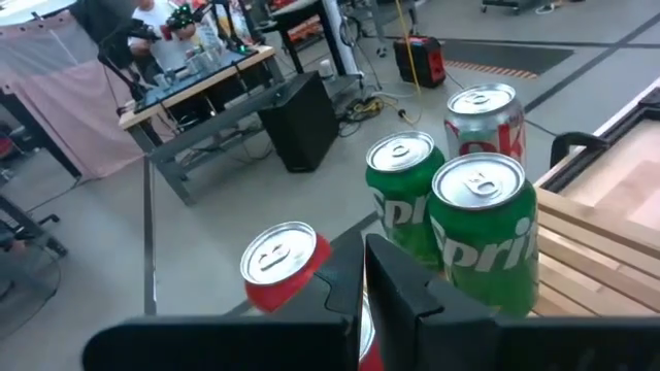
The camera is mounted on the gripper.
1. Work out how far the green cans at (485, 227) is from the camera's viewpoint. A rough figure will do.
It's 19 centimetres away.
2. What's the depth of the red can at (281, 262) in this frame? A rough figure will do.
Looks like 21 centimetres.
3. How far from the camera would you say the spot at (155, 59) is? A rough figure will do.
Estimated at 268 centimetres.
4. The green cans at (485, 227) from the red can at (281, 262), distance? A rough figure will do.
Close to 12 centimetres.
5. Between the spot at (143, 237) and the spot at (378, 58), what's closest to the camera?
The spot at (143, 237).
6. Say the depth of the spot at (622, 144). A rough figure will do.
That's 57 centimetres.
7. The spot at (404, 191) and the spot at (155, 59): distance? A rough figure will do.
~303 centimetres
8. How much greater is the camera distance to the spot at (186, 152) than to the spot at (404, 191)? A rough figure will do.
Roughly 256 centimetres farther from the camera.
